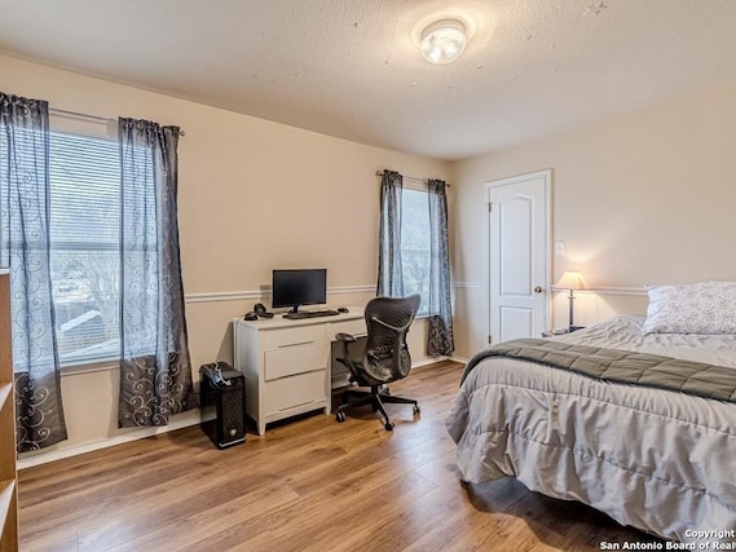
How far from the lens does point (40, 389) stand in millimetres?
2241

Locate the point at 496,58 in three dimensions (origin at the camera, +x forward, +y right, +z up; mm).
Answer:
(2394, 782, 1336)

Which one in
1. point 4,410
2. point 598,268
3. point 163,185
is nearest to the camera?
point 4,410

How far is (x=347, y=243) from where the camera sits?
393 centimetres

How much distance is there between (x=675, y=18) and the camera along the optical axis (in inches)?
81.2

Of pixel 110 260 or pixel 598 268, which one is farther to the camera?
pixel 598 268

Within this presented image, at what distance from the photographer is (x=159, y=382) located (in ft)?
8.66

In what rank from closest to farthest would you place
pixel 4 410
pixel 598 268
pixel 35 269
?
pixel 4 410 → pixel 35 269 → pixel 598 268

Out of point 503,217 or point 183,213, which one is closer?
point 183,213

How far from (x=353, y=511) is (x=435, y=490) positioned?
474mm

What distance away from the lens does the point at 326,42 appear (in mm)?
2179

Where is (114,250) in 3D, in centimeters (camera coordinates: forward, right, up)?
(256, -175, 18)

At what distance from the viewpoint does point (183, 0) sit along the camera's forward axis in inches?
71.4

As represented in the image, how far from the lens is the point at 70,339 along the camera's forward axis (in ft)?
7.97

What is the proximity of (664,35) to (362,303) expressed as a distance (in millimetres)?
3025

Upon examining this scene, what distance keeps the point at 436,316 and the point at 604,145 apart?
235cm

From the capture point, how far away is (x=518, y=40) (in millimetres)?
2211

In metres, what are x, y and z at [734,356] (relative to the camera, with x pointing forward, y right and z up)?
(2.05, 1.87, -0.41)

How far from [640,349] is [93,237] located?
348 cm

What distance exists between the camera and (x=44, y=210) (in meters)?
2.26

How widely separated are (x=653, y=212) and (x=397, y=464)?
9.64ft

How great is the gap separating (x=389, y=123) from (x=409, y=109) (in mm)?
339

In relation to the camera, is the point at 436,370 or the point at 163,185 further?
the point at 436,370
